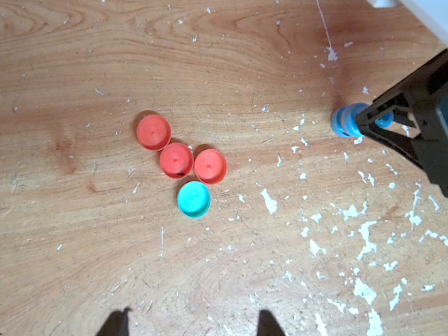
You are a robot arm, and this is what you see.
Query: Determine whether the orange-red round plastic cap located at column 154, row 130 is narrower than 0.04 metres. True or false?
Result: True
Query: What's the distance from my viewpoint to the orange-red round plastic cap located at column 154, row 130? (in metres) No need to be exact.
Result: Approximately 0.25 metres
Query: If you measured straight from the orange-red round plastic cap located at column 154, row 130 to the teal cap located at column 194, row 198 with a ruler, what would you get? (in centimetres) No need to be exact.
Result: Approximately 6 centimetres
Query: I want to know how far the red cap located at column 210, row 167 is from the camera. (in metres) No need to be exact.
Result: Approximately 0.25 metres
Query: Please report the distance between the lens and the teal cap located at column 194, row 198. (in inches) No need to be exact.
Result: Approximately 10 inches
